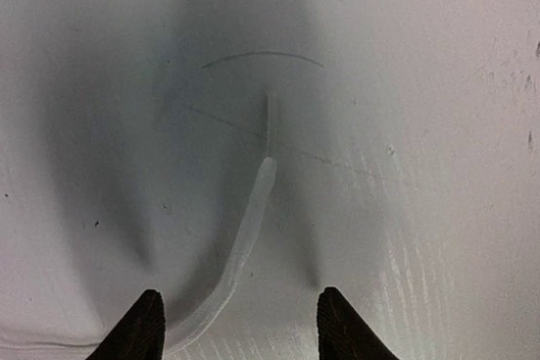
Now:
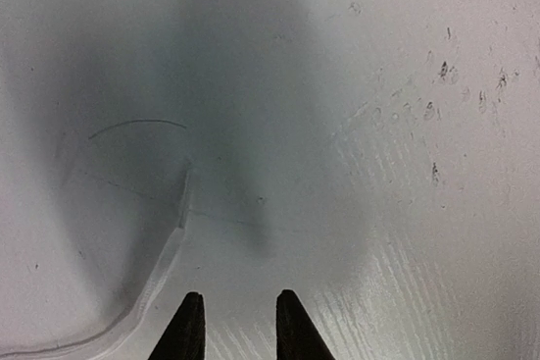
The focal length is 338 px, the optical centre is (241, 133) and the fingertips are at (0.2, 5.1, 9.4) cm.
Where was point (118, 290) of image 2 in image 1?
[206, 252]
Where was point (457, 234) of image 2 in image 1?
out of view
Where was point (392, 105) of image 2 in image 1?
[502, 72]
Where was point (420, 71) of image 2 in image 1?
[523, 47]
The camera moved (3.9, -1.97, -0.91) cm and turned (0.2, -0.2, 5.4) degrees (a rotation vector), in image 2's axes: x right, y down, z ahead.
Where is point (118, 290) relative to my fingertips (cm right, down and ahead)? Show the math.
Match in image 1: (206, 252)
Lens distortion: too large to triangulate
Estimated depth ≈ 11.2 cm
Right of the camera ≈ -4.7 cm
Down from the camera ≈ 5.9 cm
From the fingertips = (right, down, depth) - fingertips = (-4.7, 5.9, 11.2) - (0.2, 5.1, 9.4) = (-4.9, 0.8, 1.8) cm
Between the fingers? maybe
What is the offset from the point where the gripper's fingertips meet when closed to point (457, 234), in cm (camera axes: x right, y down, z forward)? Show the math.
Match in image 1: out of view, so can't triangulate
Estimated depth ≈ 9.9 cm
Right of the camera ≈ 7.6 cm
Down from the camera ≈ 3.6 cm
From the fingertips = (right, down, depth) - fingertips = (7.6, 3.6, 9.9) - (0.2, 5.1, 9.4) = (7.4, -1.5, 0.5) cm
Between the fingers? no
